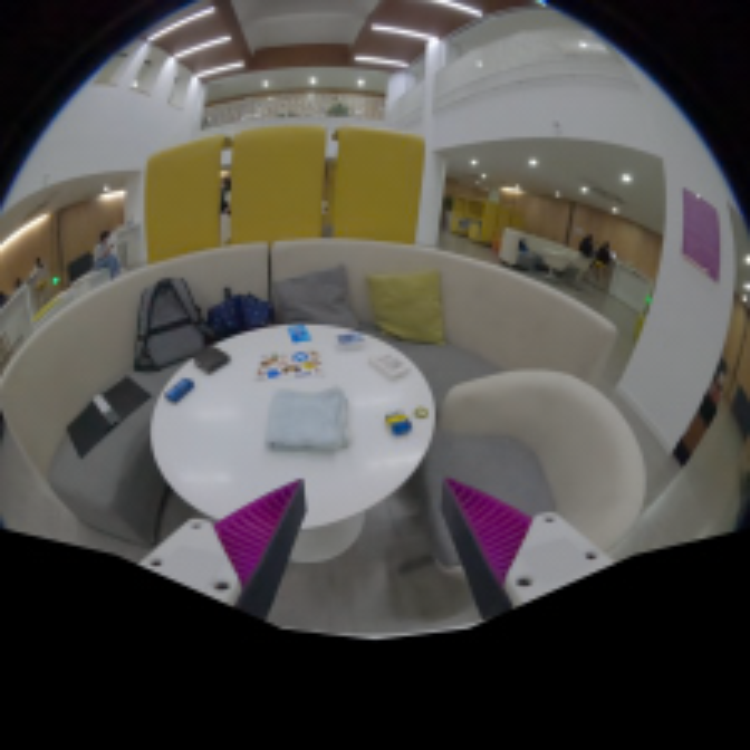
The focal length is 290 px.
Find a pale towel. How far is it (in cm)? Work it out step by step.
Pixel: (296, 420)
Endpoints: (269, 420), (346, 420)
Apparent span = 346 − 269 = 77 px
True span ≈ 19.0 cm
Distance = focal length × true span ÷ apparent span = 290 × 19.0 ÷ 77 = 71.6 cm
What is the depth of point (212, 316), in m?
1.36
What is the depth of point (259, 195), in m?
1.38
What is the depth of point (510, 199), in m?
8.60
